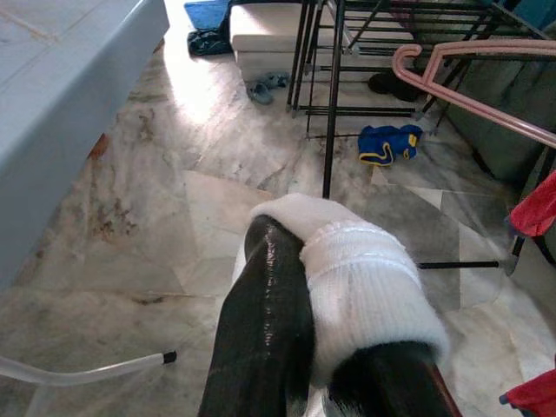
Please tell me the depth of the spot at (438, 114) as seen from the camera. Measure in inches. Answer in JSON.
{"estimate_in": 54.3}
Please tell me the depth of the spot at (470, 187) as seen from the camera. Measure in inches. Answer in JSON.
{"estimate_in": 45.0}
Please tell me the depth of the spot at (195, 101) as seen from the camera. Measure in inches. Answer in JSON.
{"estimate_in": 55.3}
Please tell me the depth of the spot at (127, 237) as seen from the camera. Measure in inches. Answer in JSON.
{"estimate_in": 37.8}
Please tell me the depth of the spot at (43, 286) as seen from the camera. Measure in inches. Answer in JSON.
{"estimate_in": 33.8}
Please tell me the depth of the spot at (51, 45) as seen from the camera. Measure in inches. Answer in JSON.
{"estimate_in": 9.9}
